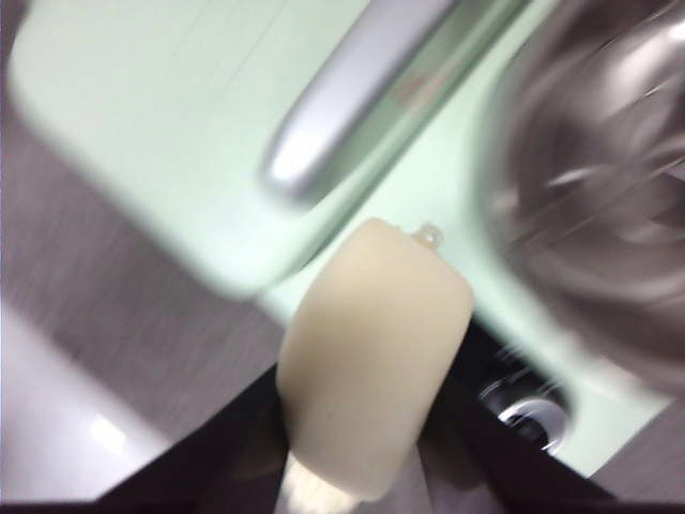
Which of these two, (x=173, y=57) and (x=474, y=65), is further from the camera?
(x=474, y=65)

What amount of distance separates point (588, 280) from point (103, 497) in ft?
0.61

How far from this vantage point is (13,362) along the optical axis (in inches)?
13.01

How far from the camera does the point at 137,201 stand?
0.701ft

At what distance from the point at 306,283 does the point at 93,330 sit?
16.9 cm

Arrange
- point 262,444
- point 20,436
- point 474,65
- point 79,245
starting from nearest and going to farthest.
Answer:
point 262,444 → point 474,65 → point 79,245 → point 20,436

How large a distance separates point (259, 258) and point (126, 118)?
81 mm

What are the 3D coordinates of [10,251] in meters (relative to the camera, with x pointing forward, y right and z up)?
(0.318, -0.223, 0.003)

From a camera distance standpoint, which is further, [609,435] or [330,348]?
[609,435]

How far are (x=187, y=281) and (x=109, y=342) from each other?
0.07 m

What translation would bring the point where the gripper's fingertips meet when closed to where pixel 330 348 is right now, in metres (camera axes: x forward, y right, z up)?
(-0.030, -0.005, 0.012)

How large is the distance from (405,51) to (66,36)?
0.14 m

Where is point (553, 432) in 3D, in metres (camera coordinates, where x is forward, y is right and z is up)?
(0.226, 0.095, -0.082)

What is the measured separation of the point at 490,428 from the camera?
0.09 m

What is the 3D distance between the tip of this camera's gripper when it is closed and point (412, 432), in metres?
0.03

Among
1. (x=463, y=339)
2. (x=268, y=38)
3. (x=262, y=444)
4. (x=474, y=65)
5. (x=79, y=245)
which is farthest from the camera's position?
(x=79, y=245)

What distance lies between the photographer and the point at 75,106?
207mm

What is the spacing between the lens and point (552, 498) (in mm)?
66

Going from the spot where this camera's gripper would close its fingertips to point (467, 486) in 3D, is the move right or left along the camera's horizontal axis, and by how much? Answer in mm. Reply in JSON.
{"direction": "right", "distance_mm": 18}

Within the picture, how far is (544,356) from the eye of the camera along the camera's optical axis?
237 millimetres

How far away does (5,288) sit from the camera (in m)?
0.32

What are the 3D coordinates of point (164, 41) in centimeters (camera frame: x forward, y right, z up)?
(19.6, -7.5, 8.6)

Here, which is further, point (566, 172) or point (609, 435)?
point (609, 435)

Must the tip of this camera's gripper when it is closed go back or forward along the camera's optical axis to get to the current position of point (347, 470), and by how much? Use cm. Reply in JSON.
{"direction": "back", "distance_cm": 2.9}

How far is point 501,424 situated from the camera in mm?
87

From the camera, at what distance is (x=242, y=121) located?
0.20m

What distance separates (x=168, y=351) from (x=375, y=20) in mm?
249
